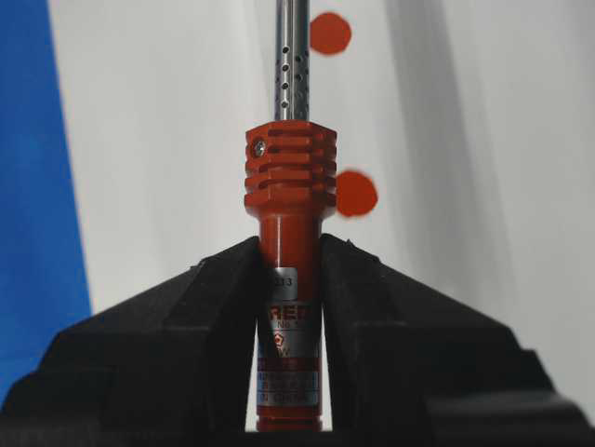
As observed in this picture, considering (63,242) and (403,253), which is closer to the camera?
(403,253)

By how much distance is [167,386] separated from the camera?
0.237 feet

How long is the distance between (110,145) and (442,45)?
0.471 feet

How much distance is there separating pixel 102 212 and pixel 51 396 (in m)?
0.191

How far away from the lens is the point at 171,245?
0.817 ft

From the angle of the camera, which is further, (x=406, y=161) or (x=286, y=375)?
(x=406, y=161)

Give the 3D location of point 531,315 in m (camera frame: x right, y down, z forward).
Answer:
(0.095, 0.033, 0.242)

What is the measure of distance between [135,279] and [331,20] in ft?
0.428

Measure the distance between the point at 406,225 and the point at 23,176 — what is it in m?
0.162

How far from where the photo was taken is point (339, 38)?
0.770 ft

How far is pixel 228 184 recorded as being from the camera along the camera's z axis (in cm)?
24.9

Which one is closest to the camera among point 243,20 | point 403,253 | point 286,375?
point 286,375

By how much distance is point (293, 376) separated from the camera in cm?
14.3

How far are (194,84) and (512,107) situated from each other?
13.1 cm

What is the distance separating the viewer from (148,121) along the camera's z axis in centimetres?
25.2

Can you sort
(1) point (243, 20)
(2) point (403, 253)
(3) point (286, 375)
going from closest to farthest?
(3) point (286, 375), (2) point (403, 253), (1) point (243, 20)

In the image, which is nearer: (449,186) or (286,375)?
(286,375)

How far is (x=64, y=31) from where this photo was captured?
25.5 centimetres

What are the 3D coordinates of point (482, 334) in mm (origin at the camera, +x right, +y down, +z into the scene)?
(25, 14, 80)

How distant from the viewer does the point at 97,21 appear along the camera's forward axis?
254mm

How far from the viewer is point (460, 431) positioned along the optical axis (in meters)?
0.064

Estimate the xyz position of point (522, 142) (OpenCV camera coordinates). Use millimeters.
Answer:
(93, -36, 244)

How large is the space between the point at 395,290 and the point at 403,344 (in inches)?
0.96
